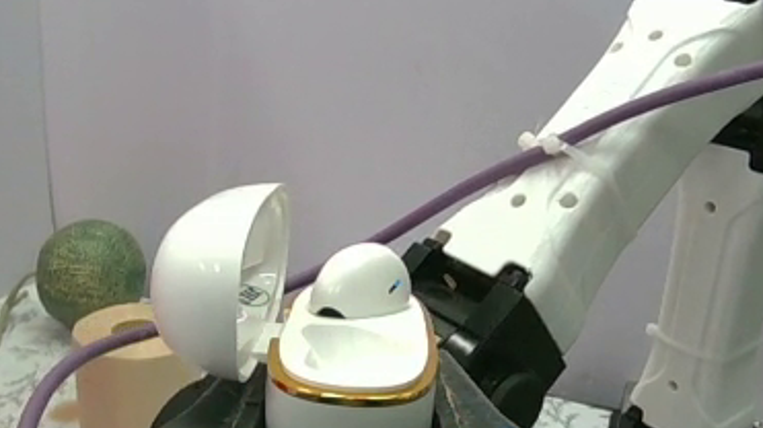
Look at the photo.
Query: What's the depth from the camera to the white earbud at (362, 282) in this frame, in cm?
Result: 12.6 centimetres
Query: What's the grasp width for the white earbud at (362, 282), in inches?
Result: 0.6 inches
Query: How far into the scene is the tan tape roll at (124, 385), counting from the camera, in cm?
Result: 64.7 centimetres
